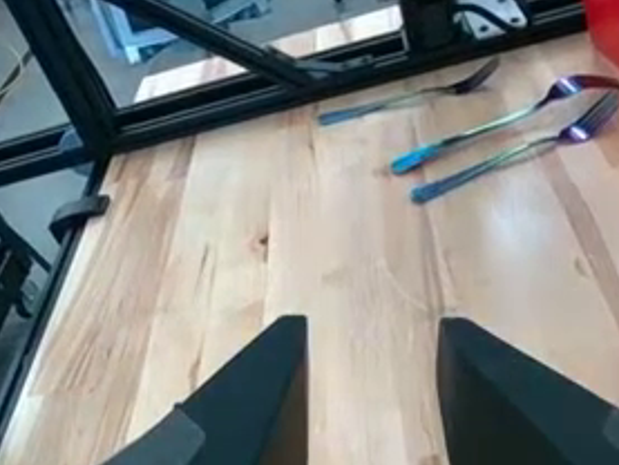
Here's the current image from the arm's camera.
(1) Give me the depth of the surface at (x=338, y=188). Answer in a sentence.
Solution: The surface at (x=338, y=188) sits 60.8 centimeters from the camera.
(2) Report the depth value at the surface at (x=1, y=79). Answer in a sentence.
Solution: The distance from the camera to the surface at (x=1, y=79) is 377.8 centimeters.
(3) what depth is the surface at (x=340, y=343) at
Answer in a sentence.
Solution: The camera is separated from the surface at (x=340, y=343) by 47.2 centimeters.
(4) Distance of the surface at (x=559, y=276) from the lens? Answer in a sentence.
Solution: In camera coordinates, the surface at (x=559, y=276) has a depth of 46.2 centimeters.
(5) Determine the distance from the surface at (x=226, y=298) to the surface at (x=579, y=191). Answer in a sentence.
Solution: The distance of the surface at (x=226, y=298) from the surface at (x=579, y=191) is about 26.8 centimeters.
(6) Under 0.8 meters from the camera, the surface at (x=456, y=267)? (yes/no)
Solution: yes
